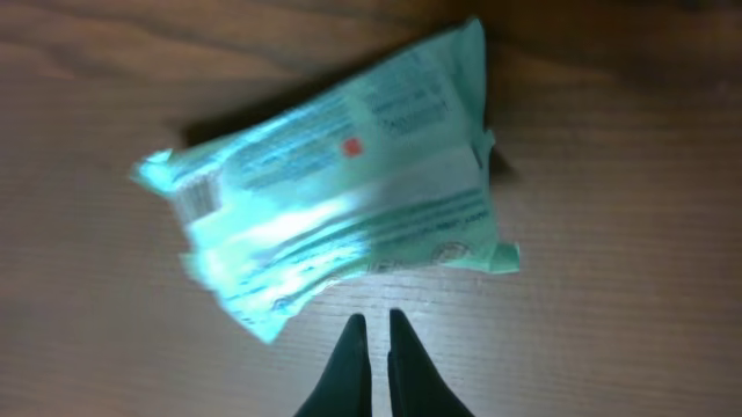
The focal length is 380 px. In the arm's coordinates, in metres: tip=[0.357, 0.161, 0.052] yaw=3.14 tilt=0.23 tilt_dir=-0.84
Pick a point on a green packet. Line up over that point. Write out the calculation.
Green packet: at (336, 220)
Going straight down, the gripper lands at: (390, 254)
Gap right in the image ≈ -0.014 m
Gap up in the image ≈ 0.024 m
Image right, in the arm's axes = (cos(yaw), sin(yaw)) = (cos(3.14), sin(3.14)) = (-1.000, 0.002)
Image up, in the arm's axes = (-sin(yaw), cos(yaw)) = (-0.002, -1.000)
Move = gap right · image right + gap up · image up = -0.014 · (-1.000, 0.002) + 0.024 · (-0.002, -1.000) = (0.014, -0.024) m
Goal = tip + move = (0.357, 0.161) + (0.014, -0.024) = (0.371, 0.137) m
Length of the move = √(0.014² + (-0.024)²) = 0.028 m
Lined up before moving (within 0.02 m)? 0.028 ≥ 0.02, so no
